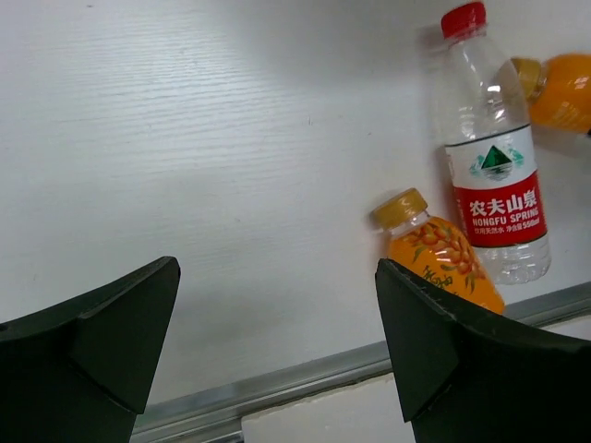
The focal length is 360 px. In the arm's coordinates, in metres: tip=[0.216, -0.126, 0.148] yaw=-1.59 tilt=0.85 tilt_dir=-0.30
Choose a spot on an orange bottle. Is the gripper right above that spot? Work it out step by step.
Orange bottle: pixel (557, 85)
Going straight down, the gripper lands at: (229, 233)
Offset right in the picture ≈ 0.251 m
Offset up in the picture ≈ 0.117 m
Picture right, in the arm's axes = (cos(yaw), sin(yaw)) = (cos(-1.59), sin(-1.59)) = (-0.019, -1.000)
Picture up, in the arm's axes = (-sin(yaw), cos(yaw)) = (1.000, -0.019)
Move = offset right × picture right + offset up × picture up = 0.251 × (-0.019, -1.000) + 0.117 × (1.000, -0.019) = (0.112, -0.253) m
Goal = tip + move = (0.216, -0.126) + (0.112, -0.253) = (0.328, -0.379) m
Distance to move = √(0.112² + (-0.253)²) = 0.277 m
Lined up (within 0.02 m)? 0.277 ≥ 0.02, so no
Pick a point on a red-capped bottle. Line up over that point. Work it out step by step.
Red-capped bottle: pixel (483, 108)
Going straight down, the gripper lands at: (229, 233)
Offset right in the picture ≈ 0.188 m
Offset up in the picture ≈ 0.097 m
Picture right, in the arm's axes = (cos(yaw), sin(yaw)) = (cos(-1.59), sin(-1.59)) = (-0.019, -1.000)
Picture up, in the arm's axes = (-sin(yaw), cos(yaw)) = (1.000, -0.019)
Move = offset right × picture right + offset up × picture up = 0.188 × (-0.019, -1.000) + 0.097 × (1.000, -0.019) = (0.093, -0.190) m
Goal = tip + move = (0.216, -0.126) + (0.093, -0.190) = (0.309, -0.316) m
Distance to move = √(0.093² + (-0.190)²) = 0.212 m
Lined up before the move (within 0.02 m)? 0.212 ≥ 0.02, so no
